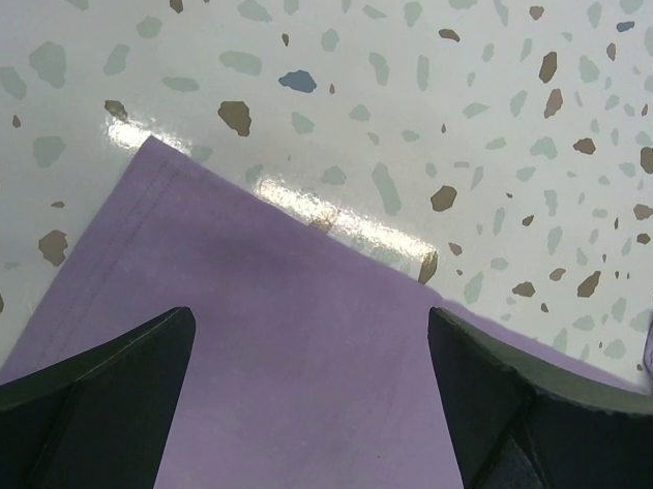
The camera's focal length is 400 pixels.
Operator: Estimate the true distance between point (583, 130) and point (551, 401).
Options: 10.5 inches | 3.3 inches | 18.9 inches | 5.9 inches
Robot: 10.5 inches
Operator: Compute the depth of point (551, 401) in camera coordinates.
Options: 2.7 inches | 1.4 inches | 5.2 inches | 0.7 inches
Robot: 2.7 inches
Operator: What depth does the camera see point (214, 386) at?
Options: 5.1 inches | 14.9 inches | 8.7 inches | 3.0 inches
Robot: 8.7 inches
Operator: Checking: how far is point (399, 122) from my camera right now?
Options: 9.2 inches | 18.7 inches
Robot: 9.2 inches
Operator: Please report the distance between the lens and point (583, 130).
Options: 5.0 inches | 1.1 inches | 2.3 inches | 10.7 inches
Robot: 10.7 inches
